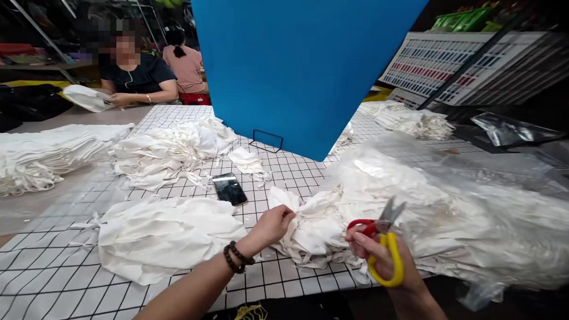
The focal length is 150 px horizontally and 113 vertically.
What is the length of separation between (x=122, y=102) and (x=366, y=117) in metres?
1.551

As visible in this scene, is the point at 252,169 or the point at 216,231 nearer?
the point at 216,231

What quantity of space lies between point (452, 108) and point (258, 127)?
5.196ft

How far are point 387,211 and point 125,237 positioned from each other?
21.15 inches

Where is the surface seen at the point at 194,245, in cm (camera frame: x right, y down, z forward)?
(-20.1, 25.4, 31.2)

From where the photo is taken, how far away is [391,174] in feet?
1.570

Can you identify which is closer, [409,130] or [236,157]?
[236,157]

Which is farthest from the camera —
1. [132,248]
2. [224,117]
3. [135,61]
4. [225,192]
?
[135,61]

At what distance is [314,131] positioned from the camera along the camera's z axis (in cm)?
55.0

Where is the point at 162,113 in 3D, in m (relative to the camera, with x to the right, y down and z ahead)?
(-0.731, -0.367, 0.818)

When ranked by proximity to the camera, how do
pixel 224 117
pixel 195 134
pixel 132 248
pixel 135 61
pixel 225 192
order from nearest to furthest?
pixel 132 248 < pixel 225 192 < pixel 195 134 < pixel 224 117 < pixel 135 61

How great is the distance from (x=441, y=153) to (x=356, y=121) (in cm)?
47.0

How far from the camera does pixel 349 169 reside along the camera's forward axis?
0.455 metres

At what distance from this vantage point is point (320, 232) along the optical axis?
36.2 cm

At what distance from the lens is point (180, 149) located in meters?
0.526

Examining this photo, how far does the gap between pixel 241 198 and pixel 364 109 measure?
119.9 centimetres

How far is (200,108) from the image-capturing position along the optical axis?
942 mm

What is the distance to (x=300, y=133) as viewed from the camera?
581mm

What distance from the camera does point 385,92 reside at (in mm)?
1646

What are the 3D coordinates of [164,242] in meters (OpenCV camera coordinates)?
(-0.277, 0.253, 0.314)

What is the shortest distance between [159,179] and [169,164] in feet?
0.240

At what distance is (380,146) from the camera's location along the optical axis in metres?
0.763

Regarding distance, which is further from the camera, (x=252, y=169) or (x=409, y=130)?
(x=409, y=130)
